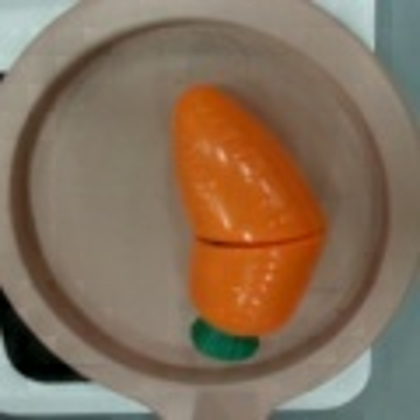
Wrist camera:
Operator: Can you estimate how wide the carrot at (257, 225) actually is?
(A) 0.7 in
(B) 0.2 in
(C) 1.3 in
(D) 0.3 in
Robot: (C) 1.3 in
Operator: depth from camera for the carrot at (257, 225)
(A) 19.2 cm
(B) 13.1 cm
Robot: (B) 13.1 cm
